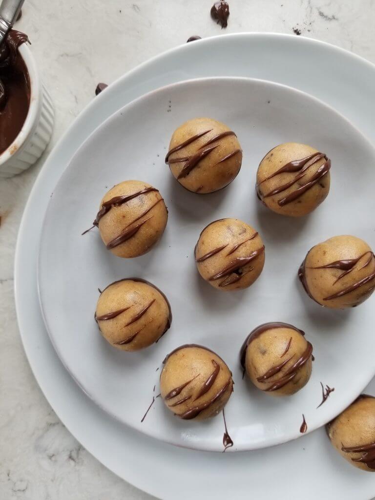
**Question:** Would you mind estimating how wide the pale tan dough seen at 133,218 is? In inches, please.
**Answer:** 1.5 inches.

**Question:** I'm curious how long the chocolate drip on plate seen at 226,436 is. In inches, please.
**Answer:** 0.9 inches.

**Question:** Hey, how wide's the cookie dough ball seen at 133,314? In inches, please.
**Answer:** 1.5 inches.

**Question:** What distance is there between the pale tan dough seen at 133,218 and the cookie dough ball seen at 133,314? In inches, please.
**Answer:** 1.8 inches.

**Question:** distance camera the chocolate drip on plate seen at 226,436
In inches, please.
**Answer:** 10.7 inches.

